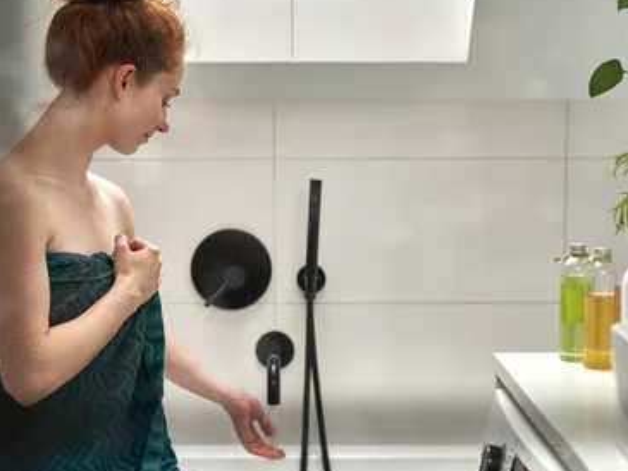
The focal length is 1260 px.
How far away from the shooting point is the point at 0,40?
1.16 metres

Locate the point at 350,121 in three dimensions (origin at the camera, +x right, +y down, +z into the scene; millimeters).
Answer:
(52, -166, 1833)

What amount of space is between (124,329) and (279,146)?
1.77 ft

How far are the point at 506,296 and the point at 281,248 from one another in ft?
1.29

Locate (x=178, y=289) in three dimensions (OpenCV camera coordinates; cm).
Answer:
(-16, 6, 145)

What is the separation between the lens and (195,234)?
1.52 metres

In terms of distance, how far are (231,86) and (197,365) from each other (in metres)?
0.37

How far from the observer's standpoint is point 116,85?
1.24 metres

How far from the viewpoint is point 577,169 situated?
1.89 metres

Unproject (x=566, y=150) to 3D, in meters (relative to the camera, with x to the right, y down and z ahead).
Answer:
(0.37, -0.13, 1.87)

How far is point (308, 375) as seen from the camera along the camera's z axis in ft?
5.17

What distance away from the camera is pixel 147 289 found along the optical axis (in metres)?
1.29

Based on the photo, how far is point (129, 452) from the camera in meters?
1.36

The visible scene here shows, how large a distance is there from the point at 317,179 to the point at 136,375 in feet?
1.89

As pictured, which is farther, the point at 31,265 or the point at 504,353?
the point at 504,353

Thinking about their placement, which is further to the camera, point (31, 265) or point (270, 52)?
point (270, 52)

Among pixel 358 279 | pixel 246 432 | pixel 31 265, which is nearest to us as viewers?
pixel 31 265

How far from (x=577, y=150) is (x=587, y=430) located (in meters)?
0.64

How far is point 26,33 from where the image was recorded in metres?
1.16

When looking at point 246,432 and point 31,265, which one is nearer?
point 31,265

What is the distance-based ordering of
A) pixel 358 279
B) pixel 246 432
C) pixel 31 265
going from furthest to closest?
1. pixel 358 279
2. pixel 246 432
3. pixel 31 265

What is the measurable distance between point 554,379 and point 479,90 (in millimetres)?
398

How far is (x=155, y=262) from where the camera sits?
129 cm
